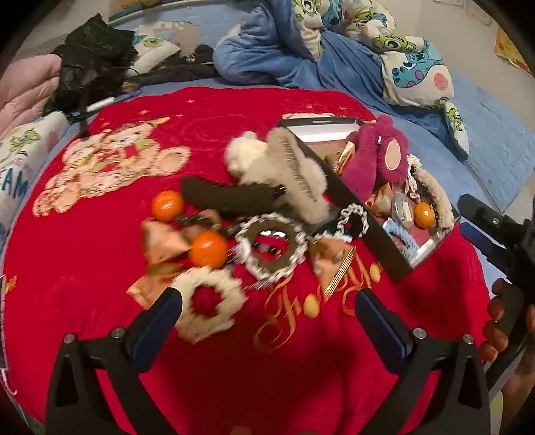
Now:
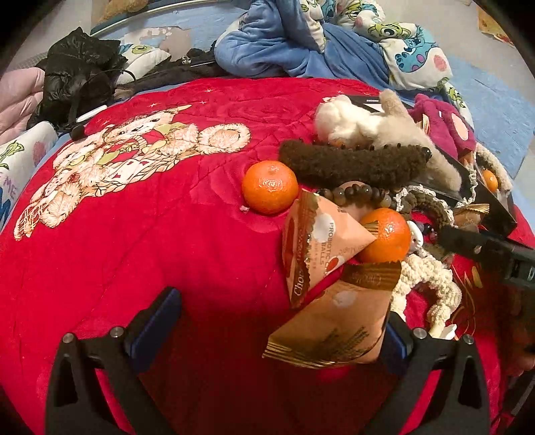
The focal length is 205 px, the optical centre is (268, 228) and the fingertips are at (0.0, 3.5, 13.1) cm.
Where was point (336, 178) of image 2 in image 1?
[202, 206]
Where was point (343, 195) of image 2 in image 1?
[187, 220]
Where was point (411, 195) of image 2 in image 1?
[263, 221]
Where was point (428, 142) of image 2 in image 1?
[290, 179]
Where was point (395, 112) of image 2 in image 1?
[273, 151]
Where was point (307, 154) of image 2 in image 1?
[190, 188]
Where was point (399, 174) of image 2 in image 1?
[244, 207]
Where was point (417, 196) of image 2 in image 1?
[269, 222]
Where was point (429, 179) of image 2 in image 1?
[289, 210]
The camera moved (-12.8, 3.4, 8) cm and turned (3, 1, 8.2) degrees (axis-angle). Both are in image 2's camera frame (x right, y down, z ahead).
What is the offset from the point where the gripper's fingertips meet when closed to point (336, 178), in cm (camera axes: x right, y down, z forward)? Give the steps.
In image 1: (202, 206)
Lens distortion: small
Without the rotation = (202, 206) rotated by (-3, -1, -8.2) degrees = (197, 227)
Disparity in x = 197 - 336 = -139 px
Pixels from centre = 197 - 268 = -71 px
Depth = (focal length × move right - pixels from centre × move ahead) / disparity = (205 × (-12.8) - (-71) × 8) / (-139) = (-2624 - (-568)) / (-139) = -2056 / (-139) = 14.8 cm
Right of the camera ≈ 5.2 cm
Down from the camera ≈ -3.8 cm
Offset = (right, down, depth) - fingertips = (5.2, -3.8, 14.8) - (0.0, 3.5, 13.1) = (5.2, -7.3, 1.7) cm
Between the fingers? no
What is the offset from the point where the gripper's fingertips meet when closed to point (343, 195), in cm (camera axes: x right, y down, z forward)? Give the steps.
In image 1: (187, 220)
Lens distortion: small
Without the rotation = (187, 220) rotated by (-3, -1, -8.2) degrees = (183, 243)
Disparity in x = 183 - 343 = -160 px
Pixels from centre = 183 - 268 = -85 px
Depth = (focal length × move right - pixels from centre × move ahead) / disparity = (205 × (-12.8) - (-85) × 8) / (-160) = (-2624 - (-680)) / (-160) = -1944 / (-160) = 12.2 cm
Right of the camera ≈ 4.7 cm
Down from the camera ≈ -2.1 cm
Offset = (right, down, depth) - fingertips = (4.7, -2.1, 12.2) - (0.0, 3.5, 13.1) = (4.7, -5.6, -0.9) cm
Between the fingers? no
